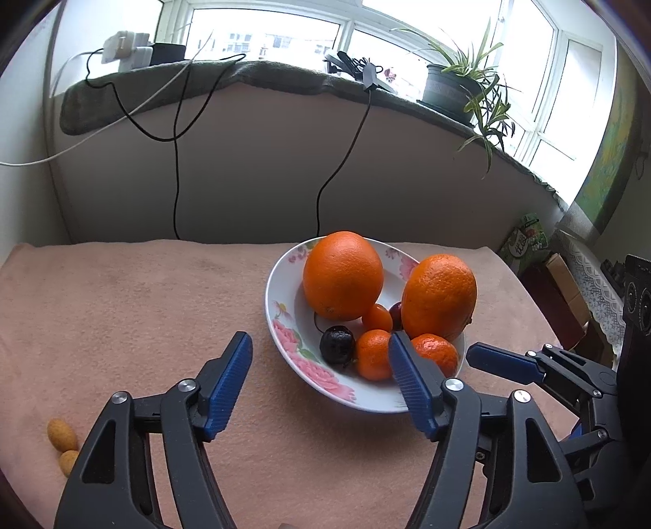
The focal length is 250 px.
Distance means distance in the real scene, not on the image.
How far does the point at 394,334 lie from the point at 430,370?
32 millimetres

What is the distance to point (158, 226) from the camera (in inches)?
13.63

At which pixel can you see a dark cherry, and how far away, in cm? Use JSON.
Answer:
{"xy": [336, 344], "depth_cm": 17.1}

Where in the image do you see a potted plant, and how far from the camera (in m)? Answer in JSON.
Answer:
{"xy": [452, 88], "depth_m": 0.356}

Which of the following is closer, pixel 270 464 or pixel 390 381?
pixel 270 464

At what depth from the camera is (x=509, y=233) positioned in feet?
2.155

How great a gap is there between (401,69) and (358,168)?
36.67 inches

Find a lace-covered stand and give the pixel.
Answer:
(586,285)

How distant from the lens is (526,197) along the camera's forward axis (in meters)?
0.554

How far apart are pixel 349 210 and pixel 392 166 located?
11.1cm

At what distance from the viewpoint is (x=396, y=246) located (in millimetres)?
329

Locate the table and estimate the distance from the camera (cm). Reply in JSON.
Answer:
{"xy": [122, 326], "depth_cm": 15.5}

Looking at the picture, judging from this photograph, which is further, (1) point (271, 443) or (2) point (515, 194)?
(2) point (515, 194)

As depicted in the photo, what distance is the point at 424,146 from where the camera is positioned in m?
0.382

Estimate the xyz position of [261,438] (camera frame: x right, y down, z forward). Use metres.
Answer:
(-0.038, 0.109, 0.133)

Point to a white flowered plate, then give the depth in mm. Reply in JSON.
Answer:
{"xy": [285, 322], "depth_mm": 178}

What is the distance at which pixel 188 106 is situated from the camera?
24.4 cm

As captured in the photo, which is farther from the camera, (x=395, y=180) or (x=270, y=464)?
(x=395, y=180)

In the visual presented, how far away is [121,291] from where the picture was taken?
0.176 meters

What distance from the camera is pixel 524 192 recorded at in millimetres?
537

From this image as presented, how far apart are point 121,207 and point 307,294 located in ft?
1.165

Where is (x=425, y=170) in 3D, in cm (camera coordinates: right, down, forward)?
(19.9, -19.1, 41.8)
